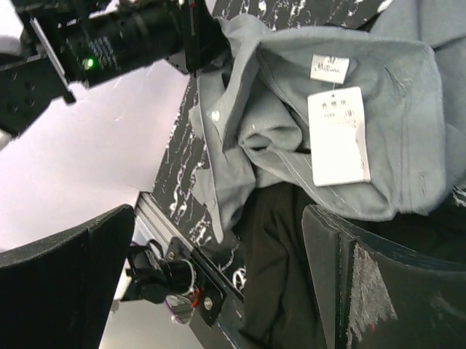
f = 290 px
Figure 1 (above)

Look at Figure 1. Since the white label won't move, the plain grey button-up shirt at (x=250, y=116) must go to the right in the image to meet it.
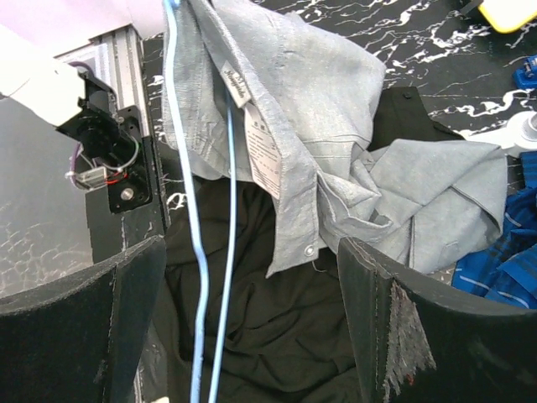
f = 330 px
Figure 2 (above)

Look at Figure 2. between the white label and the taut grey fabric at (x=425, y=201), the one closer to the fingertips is the white label.
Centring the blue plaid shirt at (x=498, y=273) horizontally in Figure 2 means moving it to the left.
